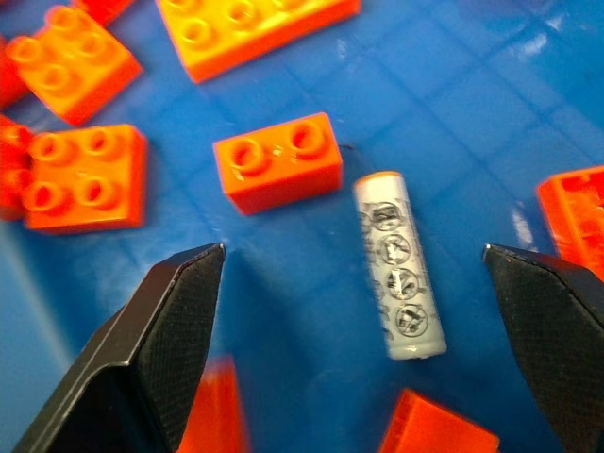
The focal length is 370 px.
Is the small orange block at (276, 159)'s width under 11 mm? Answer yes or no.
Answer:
no
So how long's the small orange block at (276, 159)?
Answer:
roughly 33 mm
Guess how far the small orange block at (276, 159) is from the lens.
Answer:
roughly 101 mm
